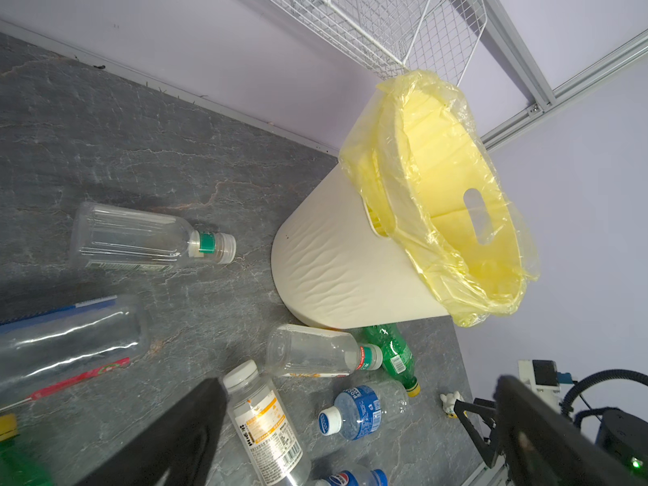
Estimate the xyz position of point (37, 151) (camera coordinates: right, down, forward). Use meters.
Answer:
(-0.324, -0.098, 0.351)

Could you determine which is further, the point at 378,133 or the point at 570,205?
the point at 570,205

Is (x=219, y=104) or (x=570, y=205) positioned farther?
(x=570, y=205)

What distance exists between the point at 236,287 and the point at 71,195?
0.696ft

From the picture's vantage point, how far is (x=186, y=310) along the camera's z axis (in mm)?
380

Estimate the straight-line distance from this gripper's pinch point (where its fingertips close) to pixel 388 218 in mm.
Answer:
179

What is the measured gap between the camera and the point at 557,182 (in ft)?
1.92

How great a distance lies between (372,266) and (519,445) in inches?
8.34

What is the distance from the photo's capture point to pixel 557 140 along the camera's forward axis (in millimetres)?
588

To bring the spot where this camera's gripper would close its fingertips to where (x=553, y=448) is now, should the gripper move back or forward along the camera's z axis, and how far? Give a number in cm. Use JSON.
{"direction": "back", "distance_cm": 3.2}

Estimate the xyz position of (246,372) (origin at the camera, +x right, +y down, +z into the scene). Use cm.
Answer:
(-9.3, 14.8, 35.0)

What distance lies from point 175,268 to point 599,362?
32.22 inches

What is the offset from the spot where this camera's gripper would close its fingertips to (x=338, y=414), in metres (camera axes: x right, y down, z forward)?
(0.013, 0.184, 0.307)

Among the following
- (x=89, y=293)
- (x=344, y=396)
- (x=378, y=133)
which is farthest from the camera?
(x=344, y=396)

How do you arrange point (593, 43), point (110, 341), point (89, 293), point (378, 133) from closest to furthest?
1. point (378, 133)
2. point (110, 341)
3. point (89, 293)
4. point (593, 43)

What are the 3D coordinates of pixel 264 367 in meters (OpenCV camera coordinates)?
(-0.083, 0.168, 0.410)

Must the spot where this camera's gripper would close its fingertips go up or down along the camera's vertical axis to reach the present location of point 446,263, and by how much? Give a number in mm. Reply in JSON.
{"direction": "up", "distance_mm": 34}

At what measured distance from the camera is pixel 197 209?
0.43m

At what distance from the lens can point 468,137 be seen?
0.39m

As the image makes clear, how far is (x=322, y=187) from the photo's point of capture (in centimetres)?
36.5

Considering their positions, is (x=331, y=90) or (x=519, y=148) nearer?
(x=331, y=90)

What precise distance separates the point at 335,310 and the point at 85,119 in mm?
401

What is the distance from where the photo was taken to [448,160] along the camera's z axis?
0.42 meters

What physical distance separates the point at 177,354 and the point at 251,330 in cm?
9.5

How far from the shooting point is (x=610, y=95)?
0.52m

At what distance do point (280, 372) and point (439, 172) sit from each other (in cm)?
37.3

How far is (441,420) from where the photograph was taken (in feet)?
1.91
